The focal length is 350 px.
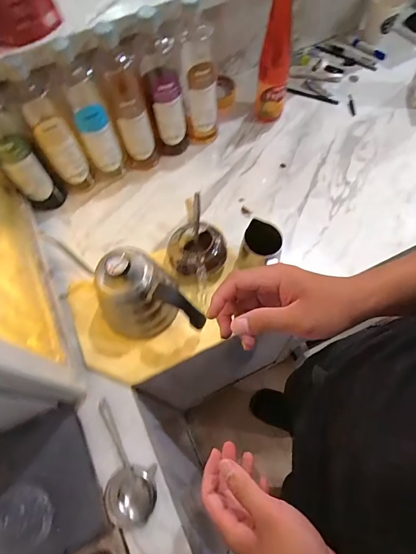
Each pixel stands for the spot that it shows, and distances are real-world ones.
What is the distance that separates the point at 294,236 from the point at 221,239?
153mm

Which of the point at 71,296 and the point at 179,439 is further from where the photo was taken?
the point at 179,439

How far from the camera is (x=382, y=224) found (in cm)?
66.0

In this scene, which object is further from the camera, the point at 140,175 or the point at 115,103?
the point at 140,175

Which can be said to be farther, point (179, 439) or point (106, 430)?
point (179, 439)

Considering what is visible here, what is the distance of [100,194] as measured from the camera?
0.72m

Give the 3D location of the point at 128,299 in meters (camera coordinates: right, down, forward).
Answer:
(-0.115, 0.033, 0.512)

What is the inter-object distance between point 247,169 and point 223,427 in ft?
3.04

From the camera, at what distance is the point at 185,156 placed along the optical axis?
0.75m

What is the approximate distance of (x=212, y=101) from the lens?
0.66 meters

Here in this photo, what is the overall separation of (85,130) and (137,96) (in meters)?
0.11

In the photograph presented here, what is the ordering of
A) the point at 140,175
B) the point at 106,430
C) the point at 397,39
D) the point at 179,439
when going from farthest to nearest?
the point at 179,439, the point at 397,39, the point at 140,175, the point at 106,430

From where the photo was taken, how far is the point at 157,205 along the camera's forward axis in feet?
2.28

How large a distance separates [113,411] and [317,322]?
388 millimetres

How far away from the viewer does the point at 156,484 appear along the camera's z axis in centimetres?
50.7

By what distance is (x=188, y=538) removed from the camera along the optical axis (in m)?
0.49

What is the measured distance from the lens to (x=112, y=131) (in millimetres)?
639

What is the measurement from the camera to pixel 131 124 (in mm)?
636

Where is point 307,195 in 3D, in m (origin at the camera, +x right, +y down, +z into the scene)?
(0.192, -0.158, 0.682)

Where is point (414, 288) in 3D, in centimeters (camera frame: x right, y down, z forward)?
(19.8, 1.1, 33.9)

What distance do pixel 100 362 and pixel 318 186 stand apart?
50.8cm

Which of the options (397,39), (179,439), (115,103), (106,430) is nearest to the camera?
(106,430)

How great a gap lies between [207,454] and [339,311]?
3.456 ft
